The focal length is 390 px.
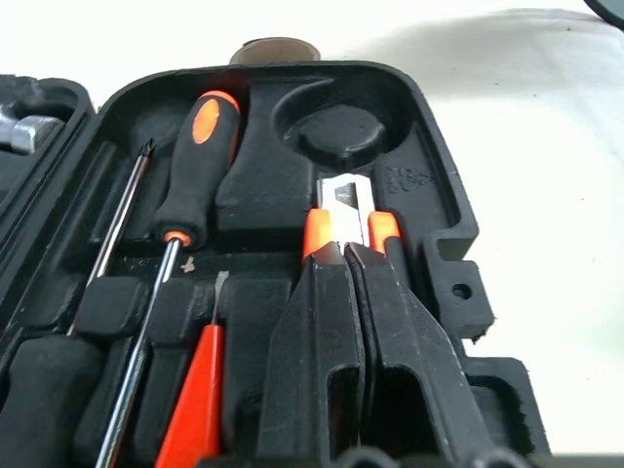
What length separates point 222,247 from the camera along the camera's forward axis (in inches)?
5.50

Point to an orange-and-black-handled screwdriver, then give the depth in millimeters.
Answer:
(199,166), 142 millimeters

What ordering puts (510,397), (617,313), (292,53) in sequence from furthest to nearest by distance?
(292,53) > (617,313) > (510,397)

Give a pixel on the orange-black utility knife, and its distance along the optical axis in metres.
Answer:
(343,210), 0.123 metres

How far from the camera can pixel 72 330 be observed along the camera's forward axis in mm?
112

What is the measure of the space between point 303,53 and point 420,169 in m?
0.120

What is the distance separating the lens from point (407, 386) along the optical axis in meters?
0.059

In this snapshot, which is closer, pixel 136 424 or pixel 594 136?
pixel 136 424

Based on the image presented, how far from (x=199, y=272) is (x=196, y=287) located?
27mm

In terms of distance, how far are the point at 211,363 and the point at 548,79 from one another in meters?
0.217

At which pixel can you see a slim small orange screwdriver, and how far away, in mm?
(190, 389), 94 mm

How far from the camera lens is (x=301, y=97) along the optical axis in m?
0.173

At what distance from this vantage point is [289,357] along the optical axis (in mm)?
60

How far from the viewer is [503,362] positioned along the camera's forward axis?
8.8cm

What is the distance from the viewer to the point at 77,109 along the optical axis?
6.58 inches

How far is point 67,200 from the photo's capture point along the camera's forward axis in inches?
5.38

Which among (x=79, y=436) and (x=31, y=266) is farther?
(x=31, y=266)

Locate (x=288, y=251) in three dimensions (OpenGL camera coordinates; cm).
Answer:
(-0.9, -0.5, -13.9)

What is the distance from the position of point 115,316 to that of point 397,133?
4.90 inches

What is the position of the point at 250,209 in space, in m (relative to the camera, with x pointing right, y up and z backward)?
(-0.021, 0.009, -0.131)
